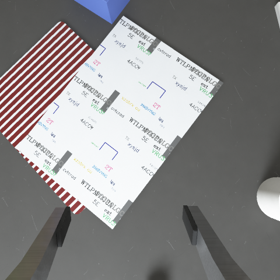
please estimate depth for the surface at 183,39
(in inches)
About 16.0 in.
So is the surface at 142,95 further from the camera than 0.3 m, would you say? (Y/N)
Y.
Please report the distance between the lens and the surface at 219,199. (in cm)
About 37.2 cm.
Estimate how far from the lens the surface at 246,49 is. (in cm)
About 40.1 cm.
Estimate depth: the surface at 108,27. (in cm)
About 41.5 cm.
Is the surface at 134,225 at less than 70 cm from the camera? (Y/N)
Y.
